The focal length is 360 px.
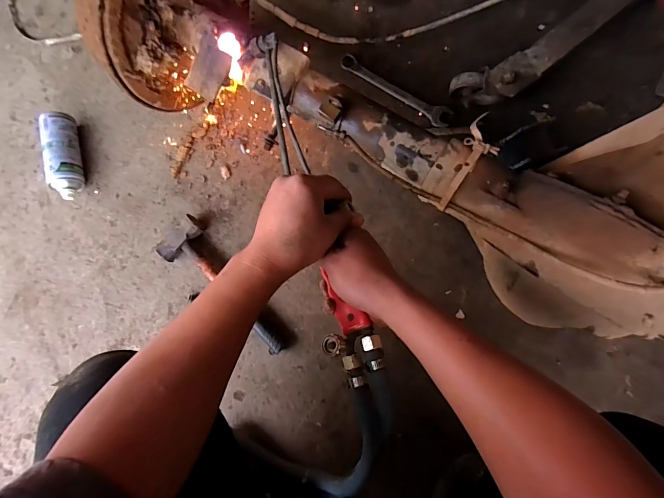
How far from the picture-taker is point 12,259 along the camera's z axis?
76.5 cm

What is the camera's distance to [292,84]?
0.53 m

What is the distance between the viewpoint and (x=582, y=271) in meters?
0.36

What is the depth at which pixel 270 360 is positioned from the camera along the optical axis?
2.219 feet

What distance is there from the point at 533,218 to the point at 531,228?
12 millimetres

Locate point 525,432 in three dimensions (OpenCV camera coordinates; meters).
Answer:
(0.133, 0.126, 0.246)

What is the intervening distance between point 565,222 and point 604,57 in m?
0.49

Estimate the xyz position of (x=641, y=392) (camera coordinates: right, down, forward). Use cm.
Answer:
(51.5, 23.9, 59.4)

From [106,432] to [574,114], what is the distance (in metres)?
0.80

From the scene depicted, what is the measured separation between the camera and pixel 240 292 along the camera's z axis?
314 mm

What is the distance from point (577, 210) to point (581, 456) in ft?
0.85

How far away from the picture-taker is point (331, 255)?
1.208ft

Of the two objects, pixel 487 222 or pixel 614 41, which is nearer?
pixel 487 222

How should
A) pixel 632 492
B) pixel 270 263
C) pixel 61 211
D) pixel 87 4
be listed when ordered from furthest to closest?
pixel 61 211 → pixel 87 4 → pixel 270 263 → pixel 632 492

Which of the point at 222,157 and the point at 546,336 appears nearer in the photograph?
the point at 546,336

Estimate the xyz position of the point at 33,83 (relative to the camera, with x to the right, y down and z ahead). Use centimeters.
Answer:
(-68.6, -38.2, 82.0)

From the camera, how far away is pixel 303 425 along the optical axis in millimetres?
648

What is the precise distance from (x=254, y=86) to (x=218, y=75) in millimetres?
62

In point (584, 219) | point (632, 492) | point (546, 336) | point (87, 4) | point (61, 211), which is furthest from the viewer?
point (61, 211)

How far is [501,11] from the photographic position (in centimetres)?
70.3

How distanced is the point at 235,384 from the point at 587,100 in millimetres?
833

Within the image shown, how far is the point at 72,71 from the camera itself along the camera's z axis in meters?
0.81
